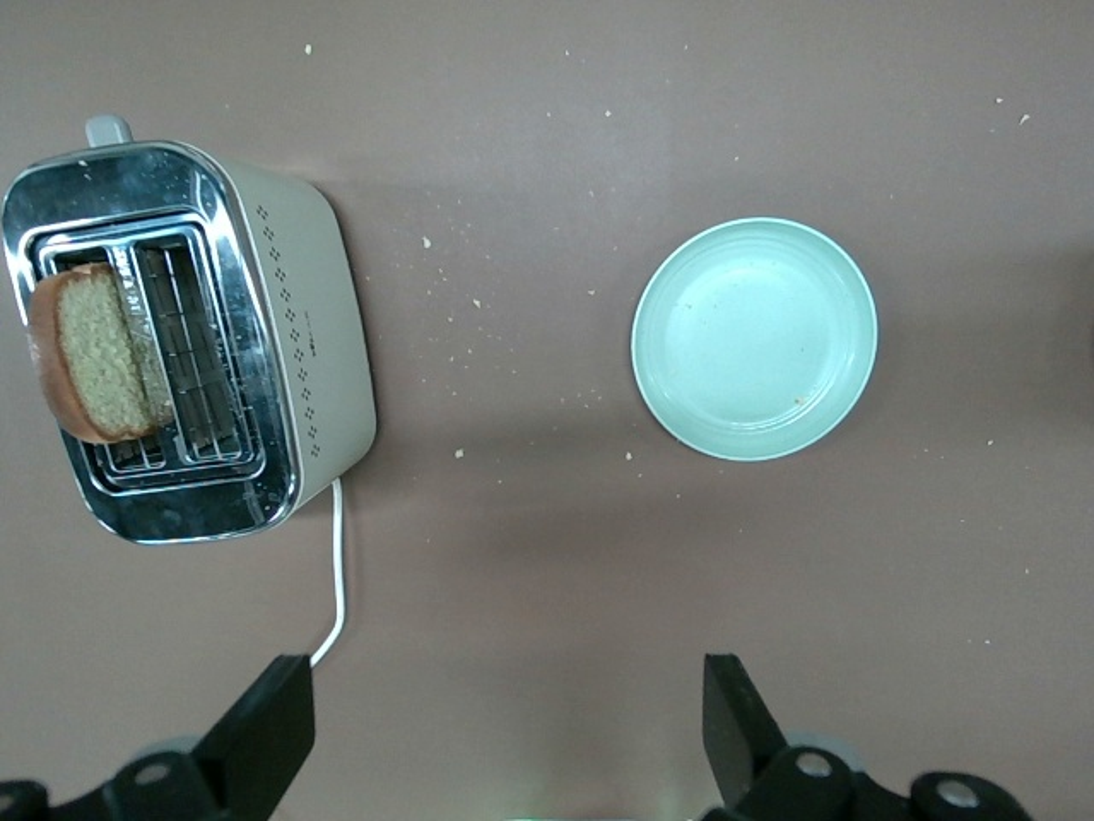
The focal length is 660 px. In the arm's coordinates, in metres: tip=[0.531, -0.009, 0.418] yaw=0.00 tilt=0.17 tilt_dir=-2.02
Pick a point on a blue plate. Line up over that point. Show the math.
Blue plate: pixel (754, 341)
Going straight down, the gripper lands at: (577, 372)
Error right in the picture ≈ 0.149 m
Error up in the picture ≈ 0.027 m
Picture right, in the arm's axes = (cos(yaw), sin(yaw)) = (cos(0.00), sin(0.00)) = (1.000, 0.000)
Picture up, in the arm's axes = (-sin(yaw), cos(yaw)) = (0.000, 1.000)
Move = error right × picture right + error up × picture up = 0.149 × (1.000, 0.000) + 0.027 × (0.000, 1.000) = (0.149, 0.027) m
Goal = tip + move = (0.531, -0.009) + (0.149, 0.027) = (0.680, 0.018) m
Length of the move = √(0.149² + 0.027²) = 0.151 m
Already lined up (within 0.02 m)? 0.151 ≥ 0.02, so no
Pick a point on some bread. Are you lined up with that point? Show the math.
Bread: pixel (81, 342)
Going straight down, the gripper lands at: (577, 372)
Error right in the picture ≈ -0.273 m
Error up in the picture ≈ 0.056 m
Picture right, in the arm's axes = (cos(yaw), sin(yaw)) = (cos(0.00), sin(0.00)) = (1.000, 0.000)
Picture up, in the arm's axes = (-sin(yaw), cos(yaw)) = (0.000, 1.000)
Move = error right × picture right + error up × picture up = -0.273 × (1.000, 0.000) + 0.056 × (0.000, 1.000) = (-0.273, 0.056) m
Goal = tip + move = (0.531, -0.009) + (-0.273, 0.056) = (0.258, 0.047) m
Length of the move = √((-0.273)² + 0.056²) = 0.279 m
Lined up (within 0.02 m)? 0.279 ≥ 0.02, so no
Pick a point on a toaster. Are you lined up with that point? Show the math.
Toaster: pixel (226, 252)
Going straight down, the gripper lands at: (577, 372)
Error right in the picture ≈ -0.200 m
Error up in the picture ≈ 0.104 m
Picture right, in the arm's axes = (cos(yaw), sin(yaw)) = (cos(0.00), sin(0.00)) = (1.000, 0.000)
Picture up, in the arm's axes = (-sin(yaw), cos(yaw)) = (0.000, 1.000)
Move = error right × picture right + error up × picture up = -0.200 × (1.000, 0.000) + 0.104 × (0.000, 1.000) = (-0.200, 0.104) m
Goal = tip + move = (0.531, -0.009) + (-0.200, 0.104) = (0.331, 0.095) m
Length of the move = √((-0.200)² + 0.104²) = 0.225 m
Lined up (within 0.02 m)? 0.225 ≥ 0.02, so no
